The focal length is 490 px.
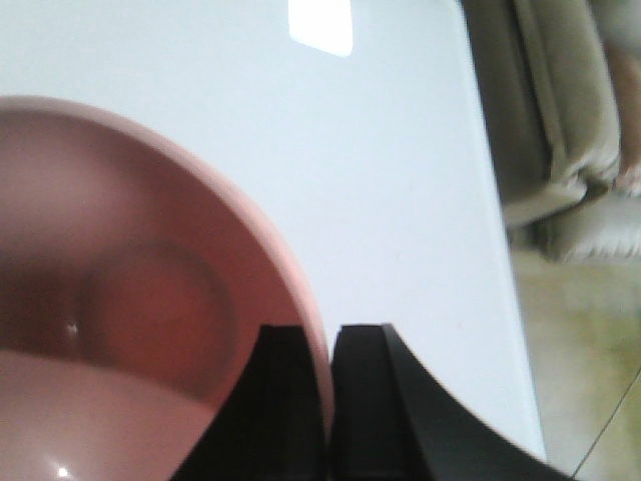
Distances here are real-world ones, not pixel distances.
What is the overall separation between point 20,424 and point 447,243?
0.457 metres

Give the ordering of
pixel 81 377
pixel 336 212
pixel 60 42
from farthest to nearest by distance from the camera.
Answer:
pixel 336 212
pixel 60 42
pixel 81 377

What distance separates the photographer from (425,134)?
57.5 cm

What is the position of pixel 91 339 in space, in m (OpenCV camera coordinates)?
(-0.077, 0.037, 0.169)

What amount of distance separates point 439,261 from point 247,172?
0.752ft

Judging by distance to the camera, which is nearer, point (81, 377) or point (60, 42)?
point (81, 377)

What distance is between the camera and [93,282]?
16.7 cm

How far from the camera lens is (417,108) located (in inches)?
22.80

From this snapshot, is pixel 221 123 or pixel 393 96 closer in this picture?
pixel 221 123

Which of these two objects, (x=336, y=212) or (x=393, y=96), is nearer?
(x=336, y=212)

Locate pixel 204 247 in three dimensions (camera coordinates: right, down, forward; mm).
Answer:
(-37, 6, 162)

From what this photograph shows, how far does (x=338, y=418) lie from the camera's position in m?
0.085

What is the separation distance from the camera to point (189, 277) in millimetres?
166

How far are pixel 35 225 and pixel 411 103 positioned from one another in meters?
0.491

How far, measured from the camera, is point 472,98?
64.1 centimetres

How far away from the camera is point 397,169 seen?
1.754ft

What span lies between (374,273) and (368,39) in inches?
10.90

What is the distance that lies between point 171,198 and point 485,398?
0.452 meters

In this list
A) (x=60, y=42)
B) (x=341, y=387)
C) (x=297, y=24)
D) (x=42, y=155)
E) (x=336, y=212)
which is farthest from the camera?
(x=297, y=24)

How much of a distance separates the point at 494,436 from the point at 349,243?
401mm

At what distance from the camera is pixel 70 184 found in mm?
145

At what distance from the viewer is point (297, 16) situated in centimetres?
52.5

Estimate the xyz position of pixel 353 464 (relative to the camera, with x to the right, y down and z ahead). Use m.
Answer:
(0.005, 0.036, 0.076)
